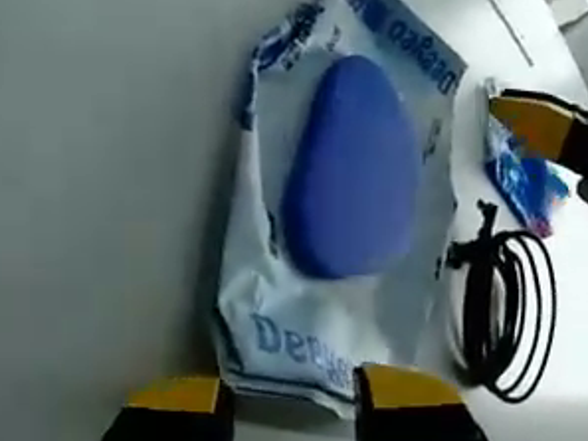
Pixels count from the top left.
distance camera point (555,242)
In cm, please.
Around 40.6 centimeters

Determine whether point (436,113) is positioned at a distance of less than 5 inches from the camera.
No

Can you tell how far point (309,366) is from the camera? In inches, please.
Around 4.8 inches

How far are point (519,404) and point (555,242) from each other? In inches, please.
Around 8.3 inches

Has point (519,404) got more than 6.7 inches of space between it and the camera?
Yes

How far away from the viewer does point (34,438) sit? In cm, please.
Around 8.6 centimeters

